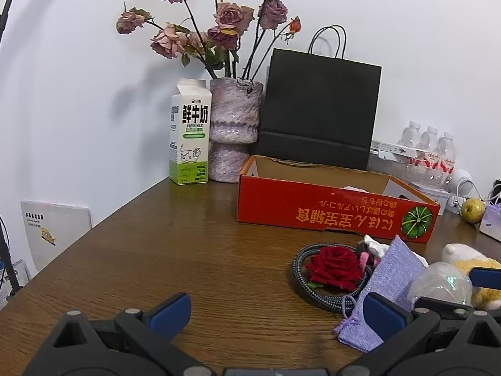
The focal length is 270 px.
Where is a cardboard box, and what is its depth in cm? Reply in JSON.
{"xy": [293, 195], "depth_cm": 38.1}
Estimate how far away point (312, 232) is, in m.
0.40
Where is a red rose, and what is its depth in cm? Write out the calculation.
Pixel: (336, 265)
Opposite edges: (312, 259), (361, 273)
Apparent size = √((361 - 312)² + (273 - 259)²) = 51 px
Physical size ≈ 5.2 cm
Depth = focal length × physical size / apparent size = 270 × 5.2 / 51 = 27.5 cm
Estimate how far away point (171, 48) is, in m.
0.40
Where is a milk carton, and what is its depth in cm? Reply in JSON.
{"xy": [191, 103], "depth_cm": 49.8}
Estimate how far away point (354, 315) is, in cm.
21.2
